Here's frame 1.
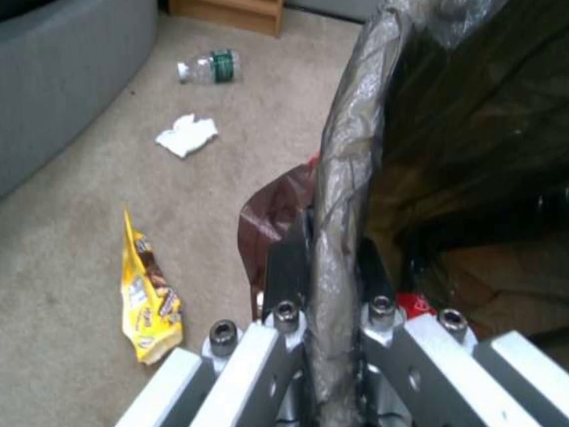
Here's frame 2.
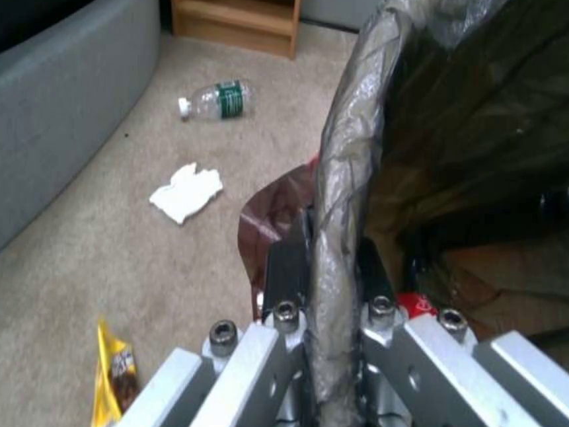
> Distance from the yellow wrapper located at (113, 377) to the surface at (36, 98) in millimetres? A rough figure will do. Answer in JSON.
{"value_mm": 330}
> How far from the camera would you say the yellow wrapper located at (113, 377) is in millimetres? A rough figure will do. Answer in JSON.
{"value_mm": 381}
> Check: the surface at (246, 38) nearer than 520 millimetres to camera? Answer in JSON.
{"value": false}
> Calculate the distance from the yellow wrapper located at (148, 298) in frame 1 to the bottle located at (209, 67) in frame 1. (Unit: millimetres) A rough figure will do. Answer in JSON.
{"value_mm": 588}
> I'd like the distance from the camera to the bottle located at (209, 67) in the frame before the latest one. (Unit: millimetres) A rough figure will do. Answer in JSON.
{"value_mm": 900}
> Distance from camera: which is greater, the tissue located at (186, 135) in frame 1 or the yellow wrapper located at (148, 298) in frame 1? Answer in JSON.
{"value": "tissue"}
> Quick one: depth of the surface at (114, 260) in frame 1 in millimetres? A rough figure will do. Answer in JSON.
{"value_mm": 508}
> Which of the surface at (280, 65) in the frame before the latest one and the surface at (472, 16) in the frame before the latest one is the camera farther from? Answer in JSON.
{"value": "surface at (280, 65) in the frame before the latest one"}
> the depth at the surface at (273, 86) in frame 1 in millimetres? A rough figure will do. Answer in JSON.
{"value_mm": 956}
